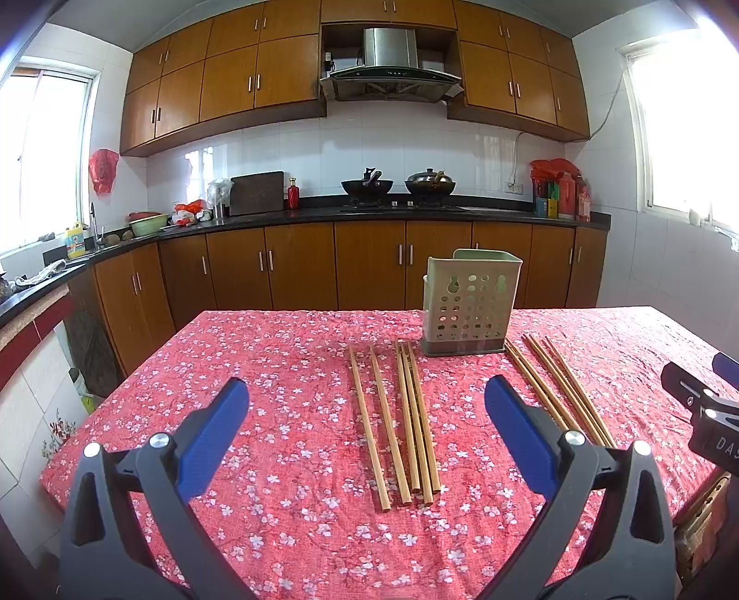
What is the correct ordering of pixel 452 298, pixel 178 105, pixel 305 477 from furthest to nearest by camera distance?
pixel 178 105, pixel 452 298, pixel 305 477

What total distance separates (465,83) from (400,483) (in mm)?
1969

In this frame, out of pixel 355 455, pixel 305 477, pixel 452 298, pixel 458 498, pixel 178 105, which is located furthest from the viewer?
pixel 178 105

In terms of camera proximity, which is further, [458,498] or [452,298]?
[452,298]

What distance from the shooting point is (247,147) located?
172.7 cm

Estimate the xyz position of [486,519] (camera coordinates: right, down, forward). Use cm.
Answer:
(9.0, 16.7, 15.5)

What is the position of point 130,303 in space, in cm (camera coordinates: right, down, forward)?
(-127.9, 1.1, 112.9)

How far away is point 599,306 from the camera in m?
1.61

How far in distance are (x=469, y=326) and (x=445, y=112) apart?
1.98 m

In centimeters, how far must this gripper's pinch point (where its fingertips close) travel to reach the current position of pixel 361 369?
24.0

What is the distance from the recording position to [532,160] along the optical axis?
5.929 ft

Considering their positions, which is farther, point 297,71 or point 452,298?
point 297,71

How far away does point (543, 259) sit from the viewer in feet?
4.97

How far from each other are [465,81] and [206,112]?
65.26 inches

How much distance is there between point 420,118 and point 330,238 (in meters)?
1.17

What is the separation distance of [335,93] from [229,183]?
0.96 m

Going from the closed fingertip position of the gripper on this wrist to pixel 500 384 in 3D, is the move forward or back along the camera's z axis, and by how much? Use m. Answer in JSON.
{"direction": "back", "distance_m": 0.032}

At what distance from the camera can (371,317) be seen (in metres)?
0.51

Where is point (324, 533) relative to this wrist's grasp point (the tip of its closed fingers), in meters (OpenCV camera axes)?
(-0.032, 0.134, 0.023)

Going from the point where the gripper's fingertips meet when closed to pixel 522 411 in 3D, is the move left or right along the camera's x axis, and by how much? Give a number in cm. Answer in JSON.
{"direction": "right", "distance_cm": 5.2}

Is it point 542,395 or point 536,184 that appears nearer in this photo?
point 542,395

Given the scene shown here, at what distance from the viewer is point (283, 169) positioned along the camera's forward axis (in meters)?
1.80

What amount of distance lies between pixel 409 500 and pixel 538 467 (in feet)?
0.51

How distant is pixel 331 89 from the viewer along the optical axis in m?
1.42

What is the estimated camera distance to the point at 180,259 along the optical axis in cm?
142.2

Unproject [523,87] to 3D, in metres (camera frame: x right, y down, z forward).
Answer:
(1.057, -1.452, 1.296)

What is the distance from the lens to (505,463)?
0.673 ft
